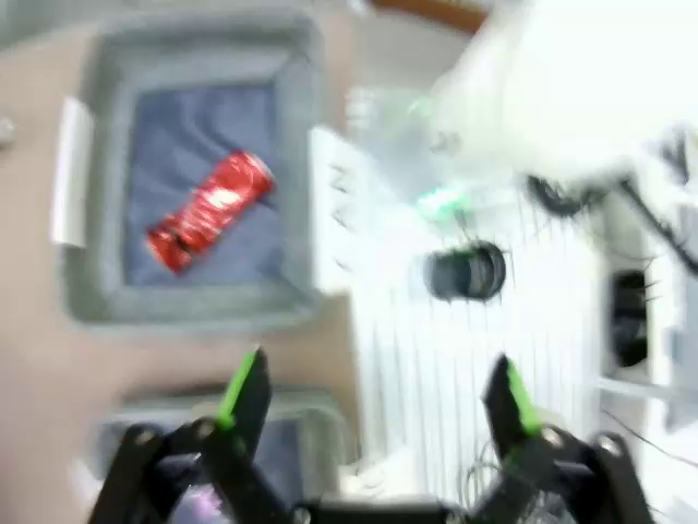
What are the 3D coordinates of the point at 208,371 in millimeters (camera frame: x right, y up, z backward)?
(-154, -92, -382)

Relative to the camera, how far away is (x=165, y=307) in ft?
1.16

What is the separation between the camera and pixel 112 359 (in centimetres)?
35.9

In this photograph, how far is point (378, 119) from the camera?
45.7 cm

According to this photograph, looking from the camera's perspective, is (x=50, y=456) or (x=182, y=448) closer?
(x=182, y=448)

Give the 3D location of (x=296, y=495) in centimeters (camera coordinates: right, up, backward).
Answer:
(-6.6, -22.8, -37.8)

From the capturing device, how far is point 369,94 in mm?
461

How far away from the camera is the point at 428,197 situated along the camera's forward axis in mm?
455

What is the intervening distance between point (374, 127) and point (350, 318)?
23.2 centimetres

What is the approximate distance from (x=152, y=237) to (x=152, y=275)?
39 millimetres

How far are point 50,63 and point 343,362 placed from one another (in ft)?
1.91

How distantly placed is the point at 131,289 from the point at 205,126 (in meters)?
0.20

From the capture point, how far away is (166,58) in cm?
36.7

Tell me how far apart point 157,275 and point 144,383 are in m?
0.12

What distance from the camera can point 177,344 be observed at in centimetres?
37.8

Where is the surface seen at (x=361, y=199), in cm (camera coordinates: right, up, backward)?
(0.5, 9.4, -43.9)

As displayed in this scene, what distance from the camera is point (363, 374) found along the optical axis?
0.41 meters

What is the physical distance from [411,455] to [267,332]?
0.21m

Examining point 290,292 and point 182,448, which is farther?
point 290,292

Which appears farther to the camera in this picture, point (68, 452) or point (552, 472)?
point (68, 452)

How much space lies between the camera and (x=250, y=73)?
1.319 feet
